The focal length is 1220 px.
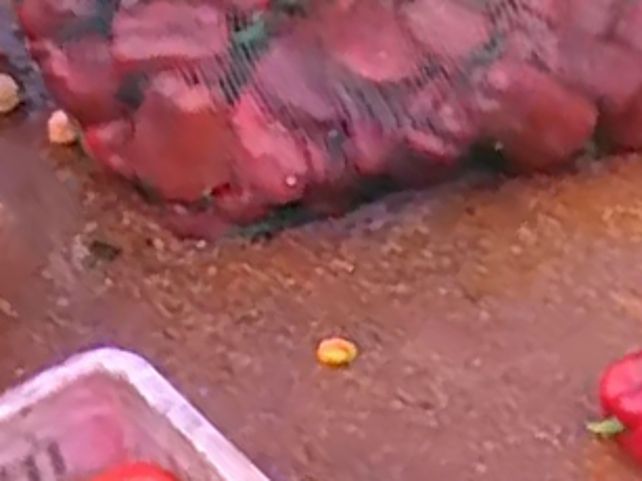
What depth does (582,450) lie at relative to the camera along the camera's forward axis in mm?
1019

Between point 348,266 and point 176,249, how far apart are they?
7.05 inches

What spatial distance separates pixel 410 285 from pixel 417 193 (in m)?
0.139

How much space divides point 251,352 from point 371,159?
0.225 m

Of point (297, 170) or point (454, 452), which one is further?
point (297, 170)

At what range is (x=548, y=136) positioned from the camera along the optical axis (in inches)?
49.25

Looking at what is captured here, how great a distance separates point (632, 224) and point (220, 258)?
416 millimetres

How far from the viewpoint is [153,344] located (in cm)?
114.3

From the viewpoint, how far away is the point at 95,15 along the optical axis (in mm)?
1199

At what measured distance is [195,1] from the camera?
119.1 centimetres

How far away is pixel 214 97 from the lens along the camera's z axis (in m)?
1.177

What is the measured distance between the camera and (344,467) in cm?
101.8

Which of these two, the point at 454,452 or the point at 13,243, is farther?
the point at 13,243

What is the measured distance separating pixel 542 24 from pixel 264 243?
1.162 ft

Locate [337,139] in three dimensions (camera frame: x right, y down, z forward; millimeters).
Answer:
(16, -97, 1181)

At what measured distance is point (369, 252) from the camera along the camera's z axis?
4.058ft

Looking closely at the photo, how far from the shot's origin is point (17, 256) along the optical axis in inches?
50.06

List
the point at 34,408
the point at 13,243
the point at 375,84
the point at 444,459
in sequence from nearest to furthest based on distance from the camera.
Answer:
the point at 34,408 → the point at 444,459 → the point at 375,84 → the point at 13,243

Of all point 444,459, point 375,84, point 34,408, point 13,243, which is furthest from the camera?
point 13,243

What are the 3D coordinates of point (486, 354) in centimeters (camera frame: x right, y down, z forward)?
(15.1, 10.4, 111.7)

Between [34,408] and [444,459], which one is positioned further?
[444,459]

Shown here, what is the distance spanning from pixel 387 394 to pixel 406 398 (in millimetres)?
17

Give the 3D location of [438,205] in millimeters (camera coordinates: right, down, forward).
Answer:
(123, -36, 1286)
